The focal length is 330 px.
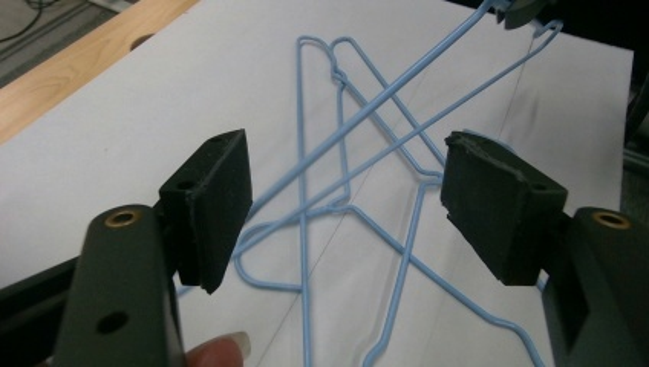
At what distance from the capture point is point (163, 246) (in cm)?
7.1

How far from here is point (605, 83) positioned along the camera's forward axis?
357 mm

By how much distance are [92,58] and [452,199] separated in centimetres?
44.8

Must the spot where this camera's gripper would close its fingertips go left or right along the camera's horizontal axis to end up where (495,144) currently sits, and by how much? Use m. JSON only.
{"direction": "right", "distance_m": 0.046}

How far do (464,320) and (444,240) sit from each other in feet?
0.19

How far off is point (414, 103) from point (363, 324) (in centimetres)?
21.9

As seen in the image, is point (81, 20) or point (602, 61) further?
point (81, 20)

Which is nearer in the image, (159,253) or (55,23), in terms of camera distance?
(159,253)

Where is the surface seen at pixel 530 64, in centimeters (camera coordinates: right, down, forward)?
(23.1, -13.4, 37.0)

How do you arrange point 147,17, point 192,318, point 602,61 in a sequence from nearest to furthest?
point 192,318 < point 602,61 < point 147,17

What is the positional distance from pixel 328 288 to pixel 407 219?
85 mm

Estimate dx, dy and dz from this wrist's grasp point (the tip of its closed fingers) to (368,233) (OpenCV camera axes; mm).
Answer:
(29, 43, 152)

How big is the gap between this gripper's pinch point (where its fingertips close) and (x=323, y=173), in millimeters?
180

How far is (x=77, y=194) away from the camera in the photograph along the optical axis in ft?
0.88

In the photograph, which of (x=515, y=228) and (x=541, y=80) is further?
(x=541, y=80)

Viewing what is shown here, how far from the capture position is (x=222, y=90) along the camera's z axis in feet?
1.10

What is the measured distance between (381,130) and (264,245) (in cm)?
15.3

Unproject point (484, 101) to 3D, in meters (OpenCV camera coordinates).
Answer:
(0.164, -0.084, 0.338)

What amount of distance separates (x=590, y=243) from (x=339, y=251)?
0.636 ft

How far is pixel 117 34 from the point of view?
0.41 meters

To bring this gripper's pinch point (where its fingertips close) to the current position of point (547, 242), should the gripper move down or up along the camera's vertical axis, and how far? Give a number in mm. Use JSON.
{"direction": "down", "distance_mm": 19}

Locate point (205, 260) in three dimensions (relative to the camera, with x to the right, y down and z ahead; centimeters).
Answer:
(-3.0, 1.9, 8.3)

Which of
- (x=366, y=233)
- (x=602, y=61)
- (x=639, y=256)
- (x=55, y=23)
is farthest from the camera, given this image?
(x=55, y=23)

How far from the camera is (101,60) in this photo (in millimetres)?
387

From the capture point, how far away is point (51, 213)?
0.849ft

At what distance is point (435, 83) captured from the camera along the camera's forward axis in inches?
13.83

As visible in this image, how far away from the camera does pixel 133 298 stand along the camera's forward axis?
54 millimetres
